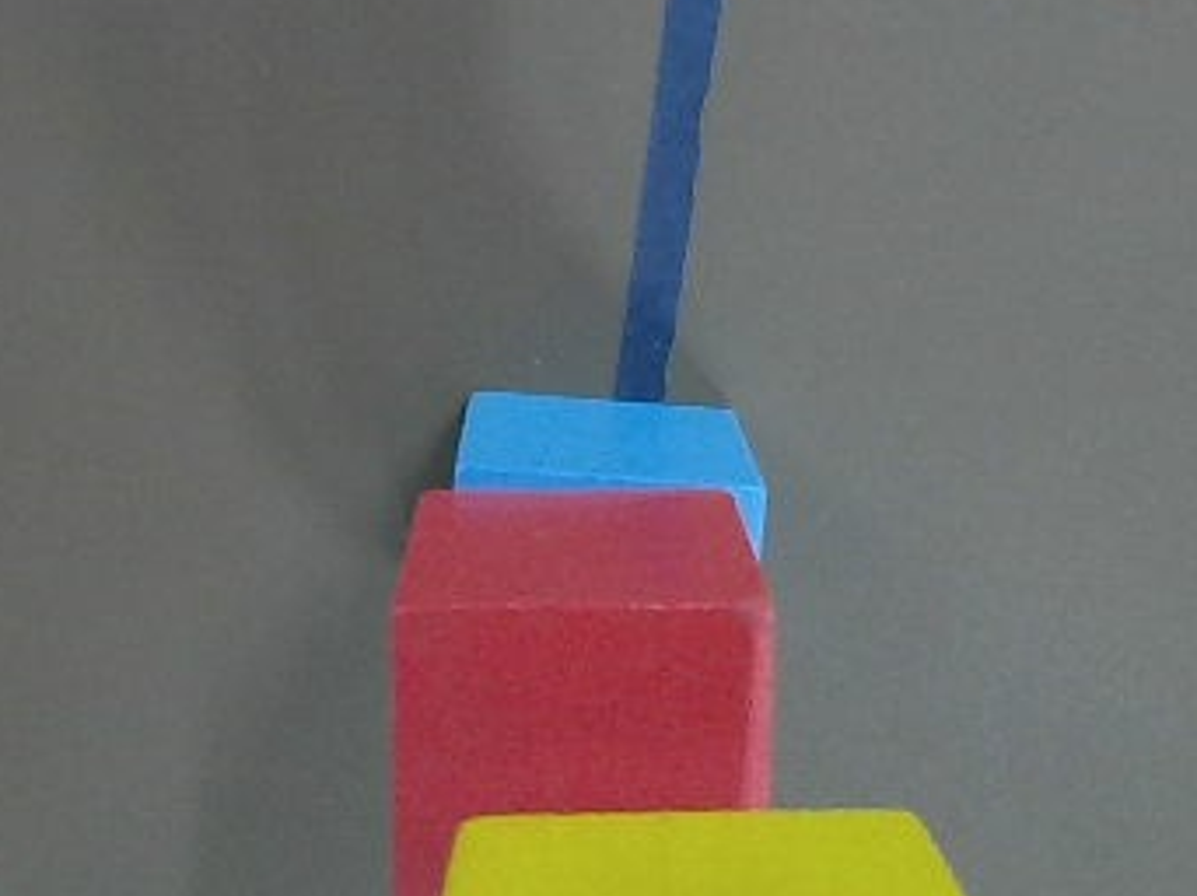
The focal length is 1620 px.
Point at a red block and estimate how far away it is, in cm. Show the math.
Position in the image: (579, 635)
Edges: (397, 728), (772, 722)
Size in the image = sqrt((772 - 397)^2 + (728 - 722)^2) = 375 px
Real size: about 5.0 cm
Depth = focal length * real size / size in the image = 1620 * 5.0 / 375 = 21.6 cm
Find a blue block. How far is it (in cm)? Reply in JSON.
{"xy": [540, 442], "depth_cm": 28.0}
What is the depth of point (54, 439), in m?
0.30
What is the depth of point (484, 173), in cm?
29.9
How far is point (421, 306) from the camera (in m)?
0.30
